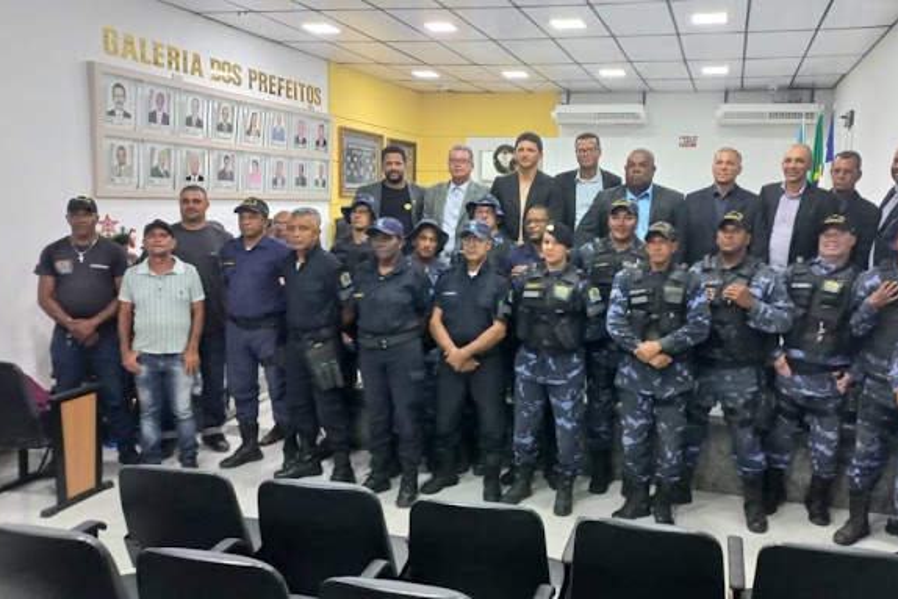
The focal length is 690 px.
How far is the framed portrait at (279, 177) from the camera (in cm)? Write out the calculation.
Opposite edges: (278, 157), (278, 192)
Actual span: about 37.0 cm
Span in the image = 192 - 157 = 35 px
Depth = focal length * actual span / span in the image = 690 * 37.0 / 35 = 729.4 cm
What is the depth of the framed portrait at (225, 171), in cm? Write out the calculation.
Opposite edges: (226, 151), (225, 191)
Actual span: about 37.0 cm
Span in the image = sqrt((226 - 225)^2 + (191 - 151)^2) = 40 px
Depth = focal length * actual span / span in the image = 690 * 37.0 / 40 = 638.2 cm
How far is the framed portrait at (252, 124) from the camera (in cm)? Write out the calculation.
Opposite edges: (252, 109), (252, 144)
Actual span: about 35.0 cm
Span in the image = 144 - 109 = 35 px
Depth = focal length * actual span / span in the image = 690 * 35.0 / 35 = 690.0 cm
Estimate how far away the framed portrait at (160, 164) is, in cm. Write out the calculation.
Opposite edges: (158, 144), (158, 189)
Actual span: about 36.8 cm
Span in the image = 189 - 144 = 45 px
Depth = focal length * actual span / span in the image = 690 * 36.8 / 45 = 564.3 cm
